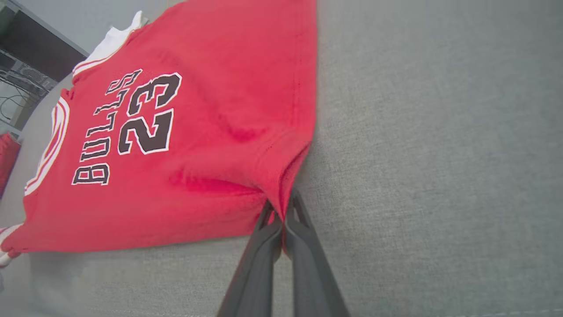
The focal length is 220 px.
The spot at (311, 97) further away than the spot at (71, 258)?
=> No.
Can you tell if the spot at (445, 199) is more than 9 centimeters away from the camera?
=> Yes.
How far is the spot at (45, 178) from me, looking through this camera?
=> 28.6 centimeters.
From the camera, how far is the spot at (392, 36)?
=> 14.9 centimeters.
